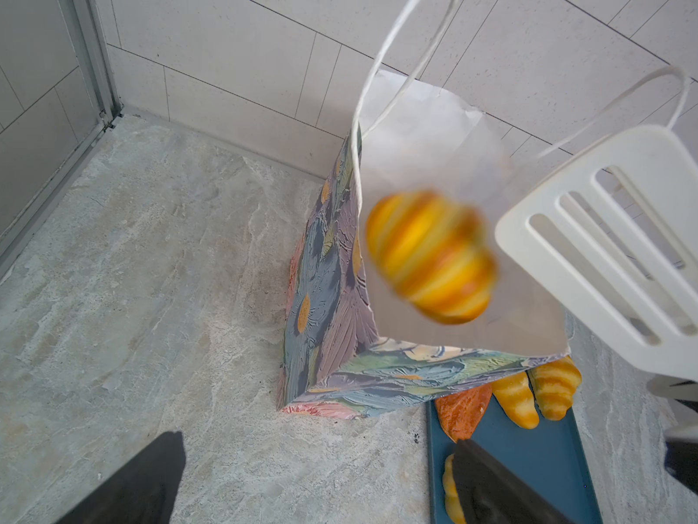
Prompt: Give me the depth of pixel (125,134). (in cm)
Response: 43.6

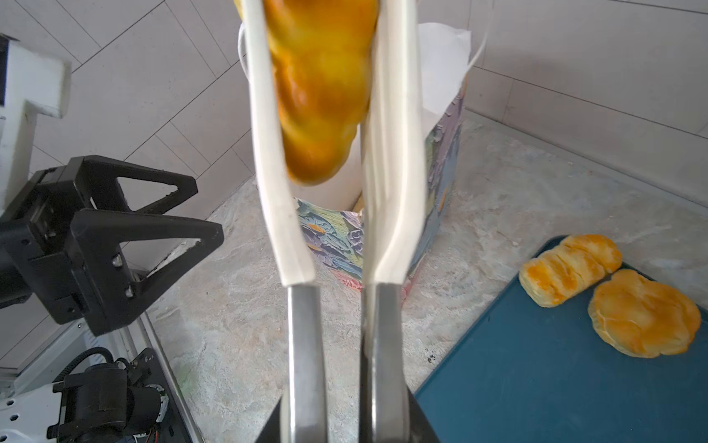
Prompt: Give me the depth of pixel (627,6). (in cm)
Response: 35.0

